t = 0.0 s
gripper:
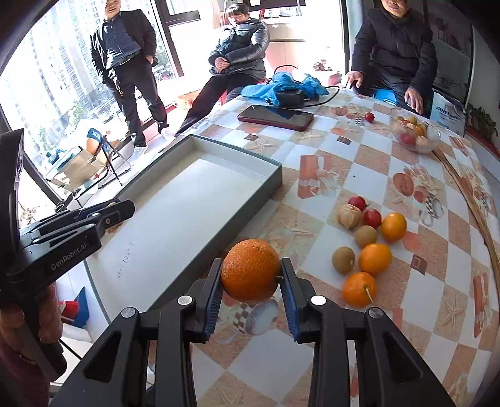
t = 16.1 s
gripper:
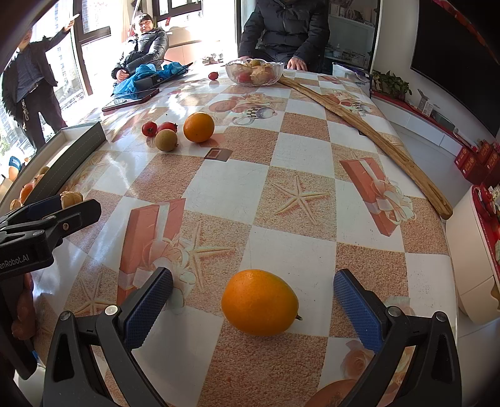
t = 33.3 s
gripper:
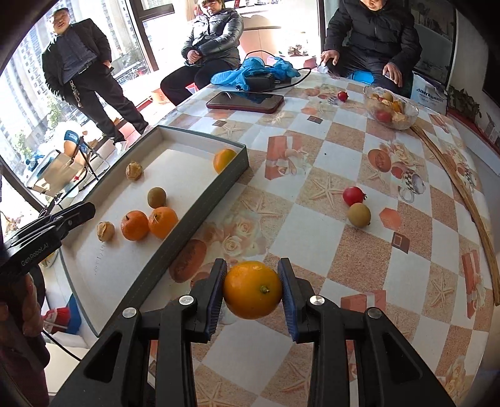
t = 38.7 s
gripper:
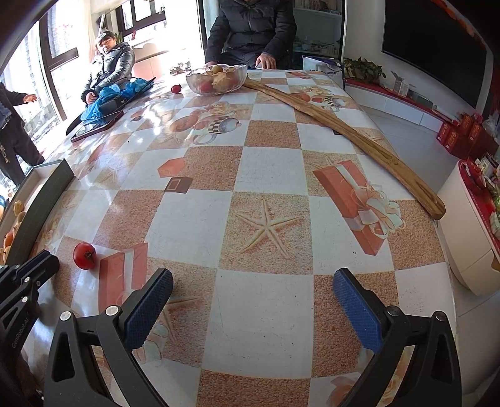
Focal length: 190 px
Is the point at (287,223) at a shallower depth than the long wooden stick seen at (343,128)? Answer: Yes
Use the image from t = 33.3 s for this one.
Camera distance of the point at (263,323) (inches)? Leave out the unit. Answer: 6.1
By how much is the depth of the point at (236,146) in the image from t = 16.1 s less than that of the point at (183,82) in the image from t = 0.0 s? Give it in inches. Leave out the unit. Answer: 55.6
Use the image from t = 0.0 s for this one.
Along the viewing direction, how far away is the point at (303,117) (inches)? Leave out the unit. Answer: 14.1
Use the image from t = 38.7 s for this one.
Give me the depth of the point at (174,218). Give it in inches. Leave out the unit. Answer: 5.7
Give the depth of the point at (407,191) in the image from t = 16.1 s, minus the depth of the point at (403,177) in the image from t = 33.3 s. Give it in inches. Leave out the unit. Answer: -2.4
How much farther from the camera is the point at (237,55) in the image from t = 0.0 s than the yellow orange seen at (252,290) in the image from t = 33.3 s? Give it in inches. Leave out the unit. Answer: 37.1
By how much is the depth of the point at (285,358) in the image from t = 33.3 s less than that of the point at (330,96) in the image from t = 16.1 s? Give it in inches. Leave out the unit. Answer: 6.9
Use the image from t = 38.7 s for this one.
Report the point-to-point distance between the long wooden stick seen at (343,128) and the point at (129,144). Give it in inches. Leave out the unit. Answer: 11.4
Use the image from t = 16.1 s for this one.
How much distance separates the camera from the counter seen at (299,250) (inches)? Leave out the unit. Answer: 4.9
